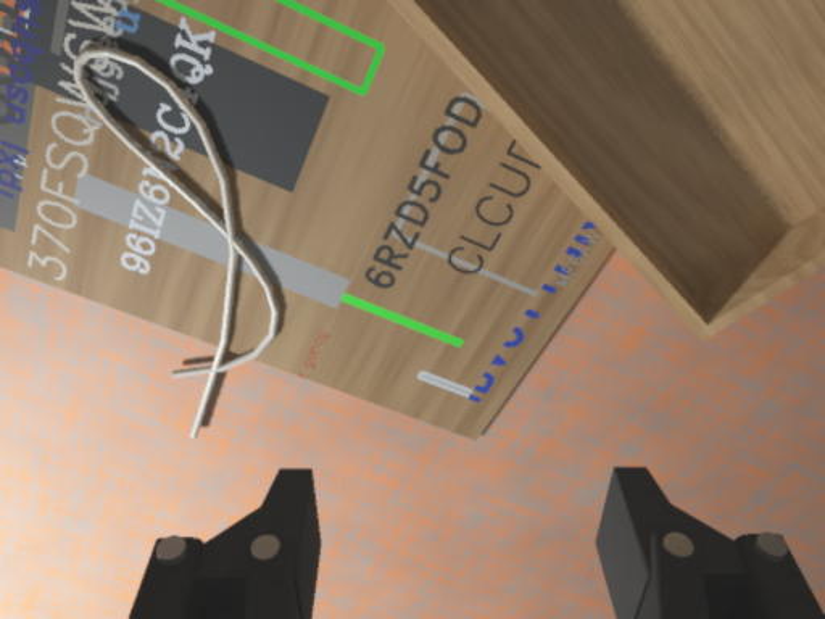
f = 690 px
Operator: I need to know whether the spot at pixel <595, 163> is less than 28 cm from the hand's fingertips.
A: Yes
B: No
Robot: A
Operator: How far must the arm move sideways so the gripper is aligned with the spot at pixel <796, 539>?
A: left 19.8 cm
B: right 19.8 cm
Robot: B
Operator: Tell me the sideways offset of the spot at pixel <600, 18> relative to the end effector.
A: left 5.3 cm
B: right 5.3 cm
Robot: B
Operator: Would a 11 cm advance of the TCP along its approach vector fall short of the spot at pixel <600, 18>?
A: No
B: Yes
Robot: B
